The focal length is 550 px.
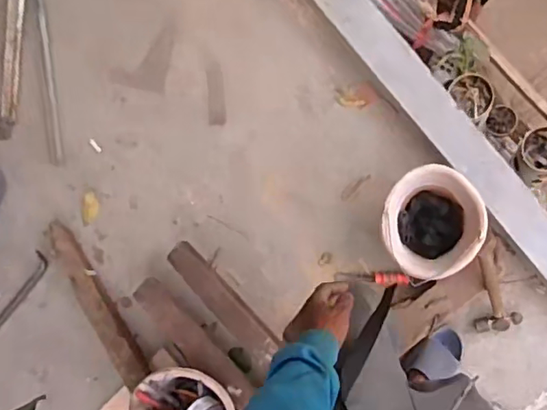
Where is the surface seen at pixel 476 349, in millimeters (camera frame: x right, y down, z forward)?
(525, 372, 1334)

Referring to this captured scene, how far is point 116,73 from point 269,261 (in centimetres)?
67.8

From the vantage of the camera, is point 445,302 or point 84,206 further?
point 84,206

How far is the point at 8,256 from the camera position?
1.71m

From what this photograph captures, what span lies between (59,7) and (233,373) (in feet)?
3.74

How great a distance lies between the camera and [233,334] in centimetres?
142.8

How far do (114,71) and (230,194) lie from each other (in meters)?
0.48

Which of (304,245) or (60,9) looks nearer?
(304,245)

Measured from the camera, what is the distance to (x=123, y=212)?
164.3 cm

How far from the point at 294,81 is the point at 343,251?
0.48 m

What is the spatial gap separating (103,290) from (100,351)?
0.20 metres

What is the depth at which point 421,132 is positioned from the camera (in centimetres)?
144.1

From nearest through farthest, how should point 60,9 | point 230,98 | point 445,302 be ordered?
1. point 445,302
2. point 230,98
3. point 60,9

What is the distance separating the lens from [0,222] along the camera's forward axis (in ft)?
5.67

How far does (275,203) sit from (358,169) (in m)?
0.25

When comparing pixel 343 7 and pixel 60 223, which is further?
pixel 60 223

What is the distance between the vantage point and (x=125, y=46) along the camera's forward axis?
169.8cm

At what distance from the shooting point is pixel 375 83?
4.908 ft

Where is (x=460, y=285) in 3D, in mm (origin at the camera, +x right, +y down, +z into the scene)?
(467, 199, 1312)

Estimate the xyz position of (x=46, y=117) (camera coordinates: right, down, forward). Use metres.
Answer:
(-0.622, -0.234, 1.742)

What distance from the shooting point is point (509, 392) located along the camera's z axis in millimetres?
1321

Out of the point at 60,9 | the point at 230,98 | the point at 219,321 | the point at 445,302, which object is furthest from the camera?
the point at 60,9

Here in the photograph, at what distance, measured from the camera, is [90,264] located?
163.2 cm
